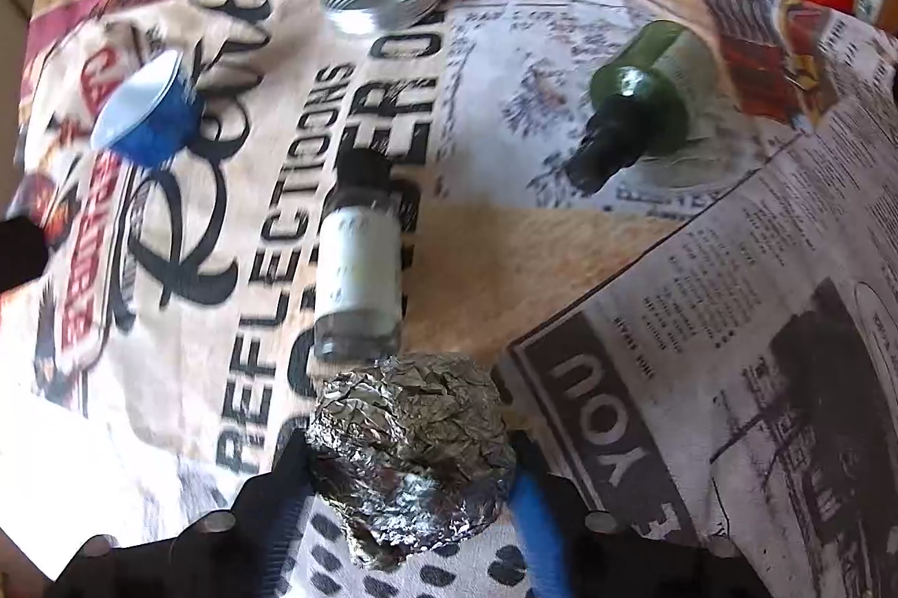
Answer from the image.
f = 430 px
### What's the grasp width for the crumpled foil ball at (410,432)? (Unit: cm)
5.2 centimeters

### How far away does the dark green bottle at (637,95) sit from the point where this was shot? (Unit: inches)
4.2 inches

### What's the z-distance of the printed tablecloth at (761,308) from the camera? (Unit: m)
0.110 meters

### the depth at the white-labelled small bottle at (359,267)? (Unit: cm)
12.3 centimeters

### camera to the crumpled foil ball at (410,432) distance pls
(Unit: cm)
9.8 centimeters

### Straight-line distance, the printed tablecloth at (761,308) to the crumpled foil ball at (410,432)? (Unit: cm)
12.9 centimeters

